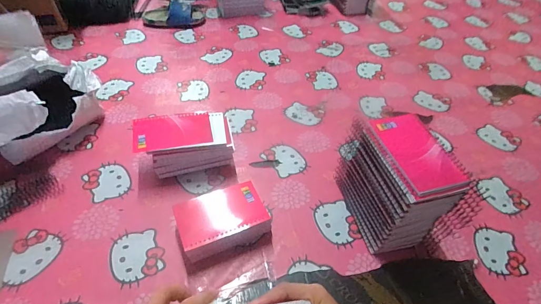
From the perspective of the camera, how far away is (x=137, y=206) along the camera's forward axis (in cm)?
54.5

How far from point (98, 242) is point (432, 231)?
510 millimetres

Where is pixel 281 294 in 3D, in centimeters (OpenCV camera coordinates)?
(1.3, 16.6, 37.9)

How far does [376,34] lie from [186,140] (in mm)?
750

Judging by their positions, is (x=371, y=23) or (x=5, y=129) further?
(x=371, y=23)

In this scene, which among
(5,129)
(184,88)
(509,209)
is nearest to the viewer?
(5,129)

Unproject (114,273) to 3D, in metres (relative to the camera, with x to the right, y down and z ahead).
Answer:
(-0.222, 0.174, 0.465)

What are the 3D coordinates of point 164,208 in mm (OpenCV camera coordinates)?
(-177, 94, 543)

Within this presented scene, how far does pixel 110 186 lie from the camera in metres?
0.569

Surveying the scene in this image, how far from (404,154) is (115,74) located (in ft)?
2.256

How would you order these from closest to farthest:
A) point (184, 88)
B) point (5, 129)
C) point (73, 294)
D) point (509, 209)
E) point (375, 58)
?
point (73, 294), point (5, 129), point (509, 209), point (184, 88), point (375, 58)

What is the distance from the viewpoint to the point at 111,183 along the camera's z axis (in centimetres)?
57.4

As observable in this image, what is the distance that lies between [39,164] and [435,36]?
1.103 metres

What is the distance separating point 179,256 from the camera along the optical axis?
0.485 m

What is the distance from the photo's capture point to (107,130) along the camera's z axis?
661 millimetres

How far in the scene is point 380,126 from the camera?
18.48 inches

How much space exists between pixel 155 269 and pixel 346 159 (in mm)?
342

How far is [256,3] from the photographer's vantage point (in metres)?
1.035

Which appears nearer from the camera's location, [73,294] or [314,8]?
[73,294]

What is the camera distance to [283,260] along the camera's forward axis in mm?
491

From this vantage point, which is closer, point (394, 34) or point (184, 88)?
point (184, 88)

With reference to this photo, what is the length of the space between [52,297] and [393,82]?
2.676ft

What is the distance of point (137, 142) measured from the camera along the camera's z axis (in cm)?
54.2
